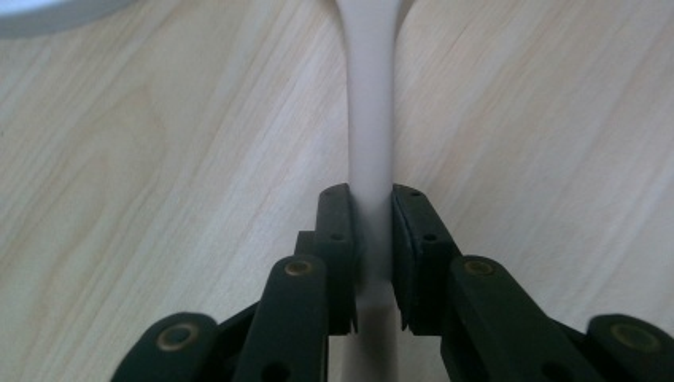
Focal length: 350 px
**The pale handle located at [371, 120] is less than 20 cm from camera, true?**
Yep.

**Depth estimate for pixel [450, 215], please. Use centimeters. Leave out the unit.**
12.1

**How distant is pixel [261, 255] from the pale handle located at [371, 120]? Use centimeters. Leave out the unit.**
6.3

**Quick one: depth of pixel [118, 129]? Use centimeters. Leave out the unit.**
13.0

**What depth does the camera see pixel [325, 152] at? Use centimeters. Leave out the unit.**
12.5

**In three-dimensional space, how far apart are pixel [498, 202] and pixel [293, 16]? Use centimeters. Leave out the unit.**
10.1

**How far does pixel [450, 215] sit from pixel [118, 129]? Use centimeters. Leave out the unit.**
12.7

